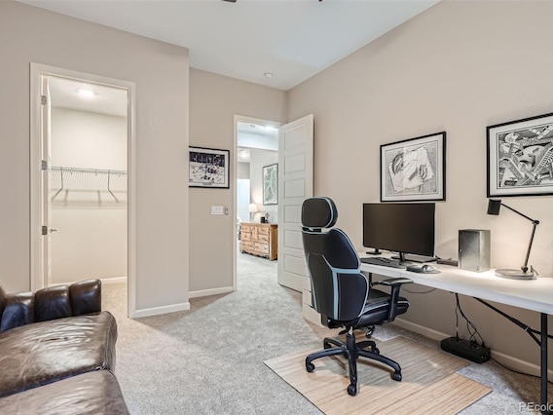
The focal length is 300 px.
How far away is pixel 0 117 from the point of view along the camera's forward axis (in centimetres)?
258

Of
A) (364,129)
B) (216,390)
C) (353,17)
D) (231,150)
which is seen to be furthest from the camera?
(231,150)

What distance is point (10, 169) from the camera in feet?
8.56

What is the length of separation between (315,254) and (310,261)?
112 millimetres

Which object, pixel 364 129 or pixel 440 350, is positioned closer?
pixel 440 350

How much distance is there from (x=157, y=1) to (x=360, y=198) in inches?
110

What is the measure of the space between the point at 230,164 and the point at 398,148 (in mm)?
2224

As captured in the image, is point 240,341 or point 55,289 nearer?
point 55,289

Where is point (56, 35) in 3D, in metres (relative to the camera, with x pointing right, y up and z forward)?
(-2.08, 1.62, 2.82)

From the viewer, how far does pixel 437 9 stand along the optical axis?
2708mm

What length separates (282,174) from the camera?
4.64m

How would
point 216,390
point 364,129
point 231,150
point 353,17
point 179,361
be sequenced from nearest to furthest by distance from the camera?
point 216,390, point 179,361, point 353,17, point 364,129, point 231,150

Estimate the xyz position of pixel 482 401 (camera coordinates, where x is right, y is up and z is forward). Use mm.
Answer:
(1233, -1166, 1838)

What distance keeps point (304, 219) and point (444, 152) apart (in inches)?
57.4

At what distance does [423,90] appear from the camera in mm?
2830

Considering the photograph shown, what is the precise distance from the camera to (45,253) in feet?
9.38

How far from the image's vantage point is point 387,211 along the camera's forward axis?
110 inches

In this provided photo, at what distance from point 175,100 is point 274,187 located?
14.7 ft

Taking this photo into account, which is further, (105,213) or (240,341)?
(105,213)

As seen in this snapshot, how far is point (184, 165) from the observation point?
3.46m

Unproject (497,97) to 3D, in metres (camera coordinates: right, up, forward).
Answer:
(1.67, 0.83, 2.32)

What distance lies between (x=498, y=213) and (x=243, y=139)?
17.2 feet

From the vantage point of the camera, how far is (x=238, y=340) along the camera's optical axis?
8.80 ft
